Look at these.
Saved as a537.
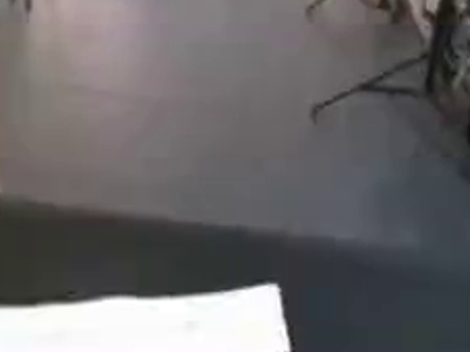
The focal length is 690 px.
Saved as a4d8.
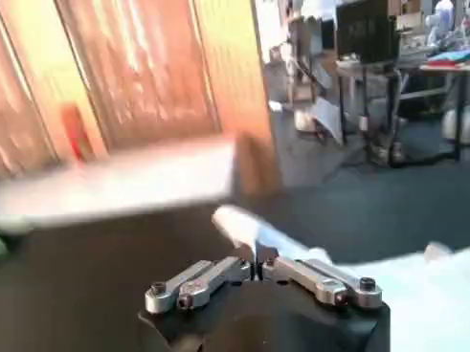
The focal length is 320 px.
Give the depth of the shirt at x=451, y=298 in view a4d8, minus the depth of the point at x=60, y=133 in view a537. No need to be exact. -1.9 m
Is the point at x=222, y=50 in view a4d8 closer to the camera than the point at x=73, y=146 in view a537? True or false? true
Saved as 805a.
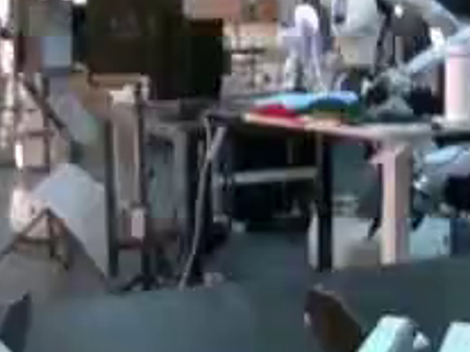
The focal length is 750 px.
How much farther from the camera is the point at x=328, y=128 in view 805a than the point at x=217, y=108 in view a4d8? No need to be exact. 0.6 m
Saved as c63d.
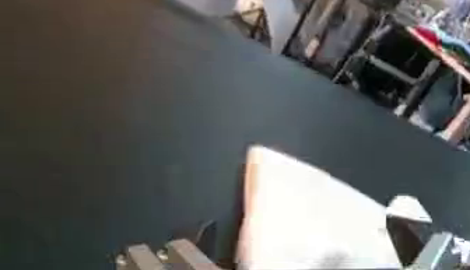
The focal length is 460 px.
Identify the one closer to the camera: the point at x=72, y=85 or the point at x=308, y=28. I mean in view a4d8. the point at x=72, y=85
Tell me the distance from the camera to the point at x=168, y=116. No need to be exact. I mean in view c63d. approx. 0.4 m
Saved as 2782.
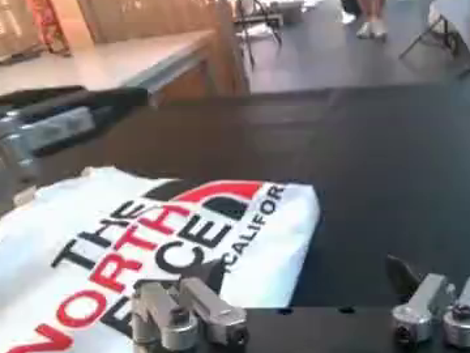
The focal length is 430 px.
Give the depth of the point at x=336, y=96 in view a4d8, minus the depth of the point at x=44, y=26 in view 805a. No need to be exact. 0.7 m
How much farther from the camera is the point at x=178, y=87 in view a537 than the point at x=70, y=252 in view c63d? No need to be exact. 2.4 m
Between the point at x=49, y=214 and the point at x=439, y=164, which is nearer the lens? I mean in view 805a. the point at x=439, y=164
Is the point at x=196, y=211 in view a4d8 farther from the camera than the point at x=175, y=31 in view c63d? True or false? true
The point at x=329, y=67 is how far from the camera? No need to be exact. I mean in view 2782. approx. 3.6 m
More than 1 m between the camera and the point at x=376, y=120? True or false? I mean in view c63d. false
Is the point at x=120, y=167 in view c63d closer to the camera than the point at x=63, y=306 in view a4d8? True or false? true
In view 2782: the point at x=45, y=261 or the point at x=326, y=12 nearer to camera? the point at x=45, y=261
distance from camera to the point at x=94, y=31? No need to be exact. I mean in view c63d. approx. 0.4 m
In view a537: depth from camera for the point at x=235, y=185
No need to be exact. approx. 2.0 m
